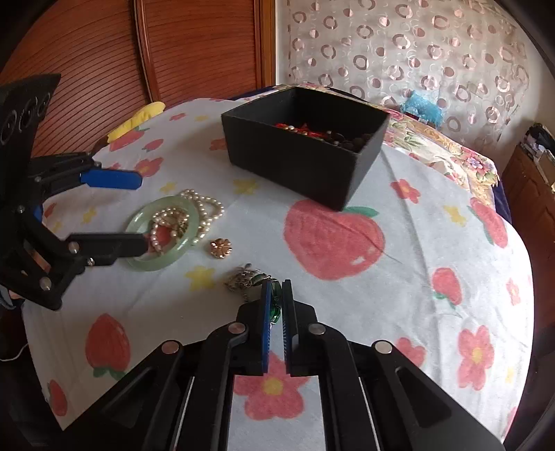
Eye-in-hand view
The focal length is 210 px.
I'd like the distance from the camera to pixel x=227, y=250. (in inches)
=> 5.7 in
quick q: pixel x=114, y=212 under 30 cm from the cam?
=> Yes
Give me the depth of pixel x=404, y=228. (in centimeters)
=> 16.0 cm
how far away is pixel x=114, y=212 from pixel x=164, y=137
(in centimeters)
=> 15.6 cm
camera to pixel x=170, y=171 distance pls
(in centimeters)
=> 21.3 cm
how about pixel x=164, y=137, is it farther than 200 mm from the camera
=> Yes
